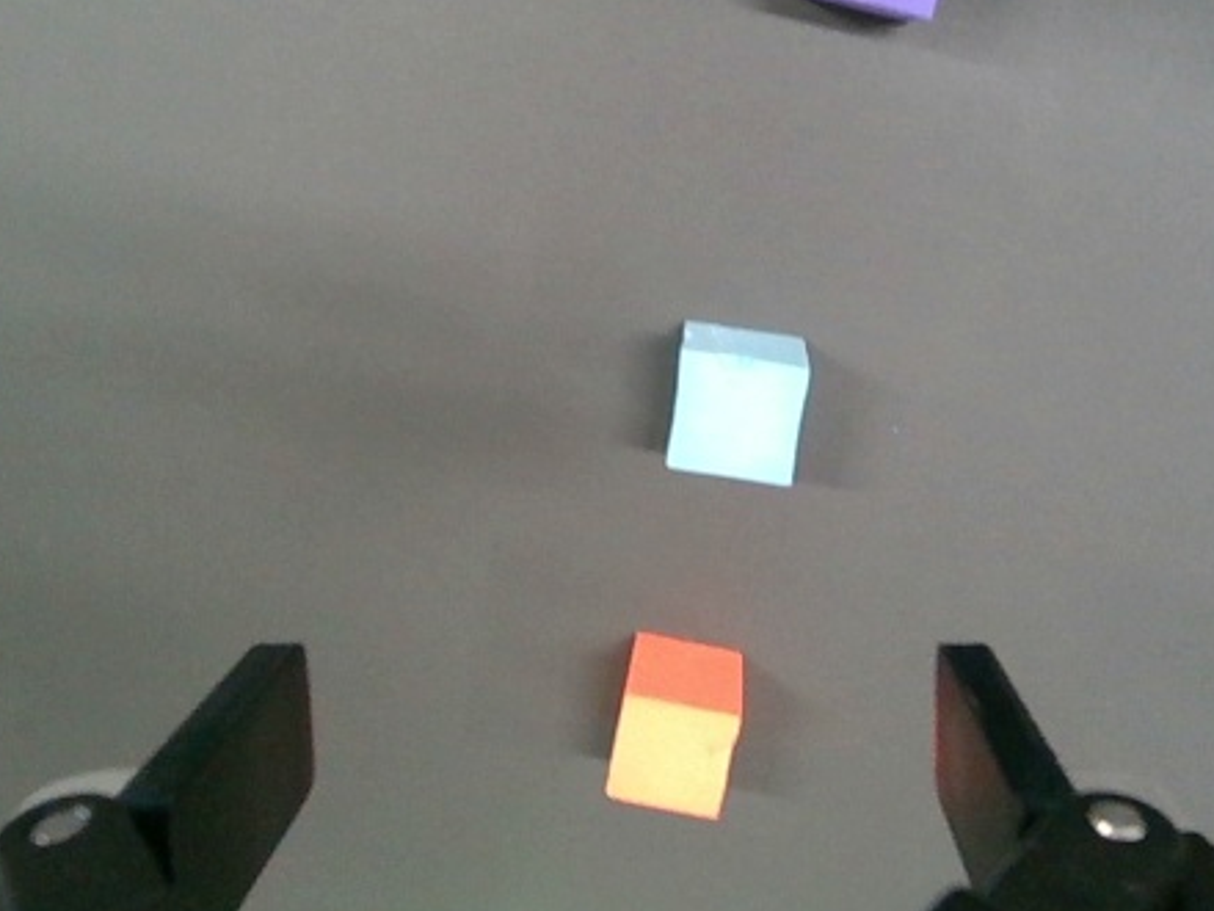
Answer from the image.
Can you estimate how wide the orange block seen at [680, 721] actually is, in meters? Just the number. 0.060
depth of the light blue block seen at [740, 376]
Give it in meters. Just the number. 0.502
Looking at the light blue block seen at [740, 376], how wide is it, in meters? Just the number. 0.060
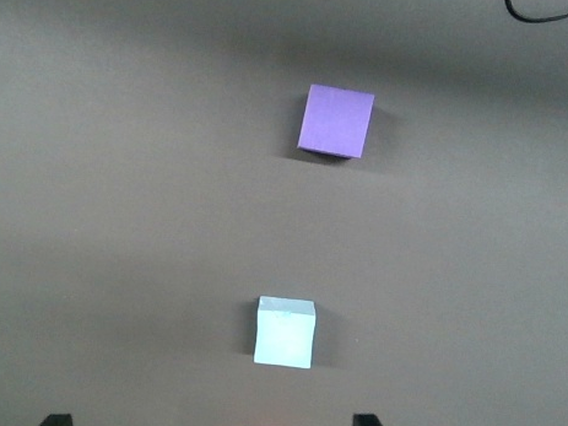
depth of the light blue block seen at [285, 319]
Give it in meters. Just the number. 0.500
